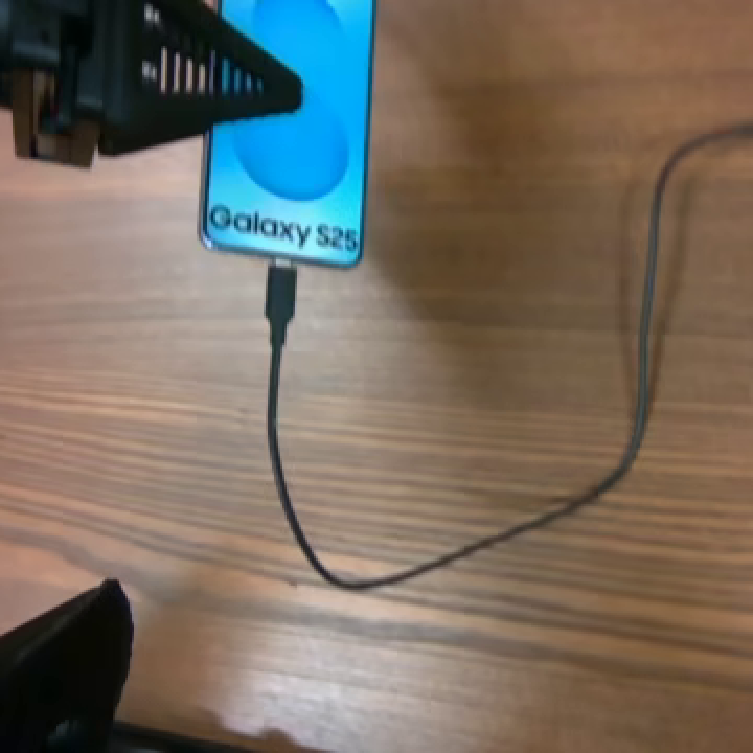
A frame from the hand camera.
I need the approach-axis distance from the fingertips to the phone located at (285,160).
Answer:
22.3 cm.
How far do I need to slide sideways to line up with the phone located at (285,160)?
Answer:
7.4 cm to the left.
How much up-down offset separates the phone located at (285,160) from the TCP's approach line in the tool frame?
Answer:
3.5 cm up.
